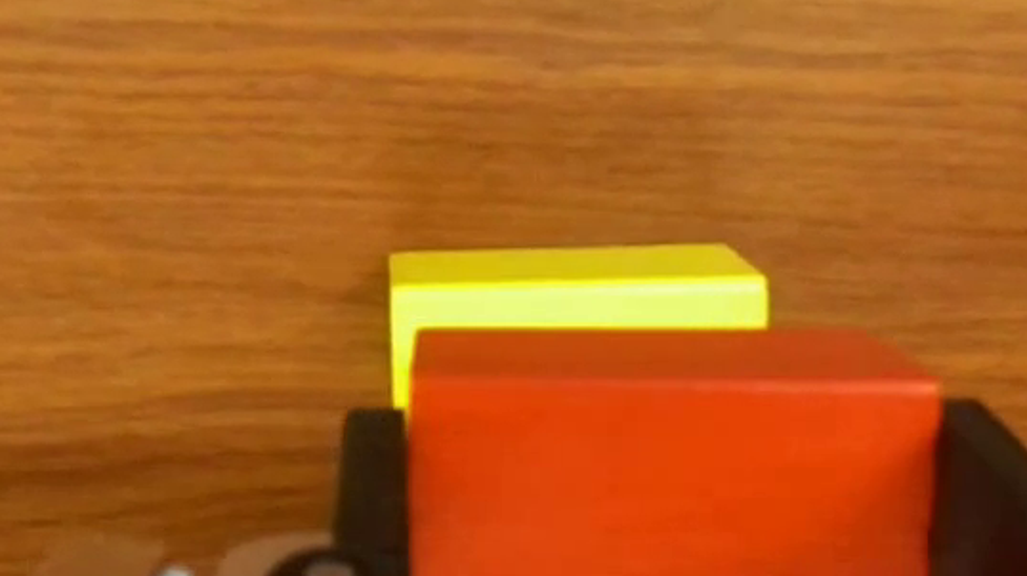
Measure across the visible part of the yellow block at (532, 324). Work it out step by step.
Physical size: about 5.9 cm
Endpoints: (389, 330), (769, 315)
Size in the image = sqrt((769 - 389)^2 + (330 - 315)^2) = 380 px
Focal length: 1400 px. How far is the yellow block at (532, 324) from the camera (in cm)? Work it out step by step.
Depth = focal length * physical size / size in the image = 1400 * 5.9 / 380 = 21.7 cm
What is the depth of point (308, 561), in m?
0.127
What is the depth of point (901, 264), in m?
0.255
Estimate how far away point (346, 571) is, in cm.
12.5
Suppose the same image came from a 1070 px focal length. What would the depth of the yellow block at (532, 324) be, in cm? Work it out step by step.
Depth = focal length * physical size / size in the image = 1070 * 5.9 / 380 = 16.6 cm
